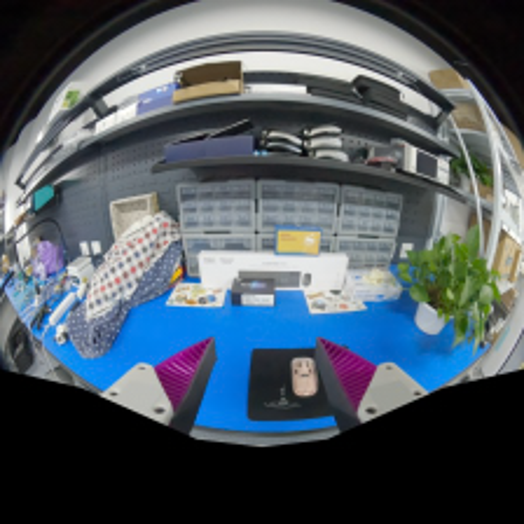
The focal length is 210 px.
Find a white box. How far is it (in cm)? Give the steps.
Position in the image: (216, 267)
Opposite edges: (199, 268), (344, 272)
Size in the image = √((344 - 199)² + (272 - 268)²) = 145 px
Actual size ≈ 53.7 cm
Depth = focal length × actual size / size in the image = 210 × 53.7 / 145 = 77.8 cm
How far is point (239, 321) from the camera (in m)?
0.604
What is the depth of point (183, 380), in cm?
9.4
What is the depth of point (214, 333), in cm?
55.5
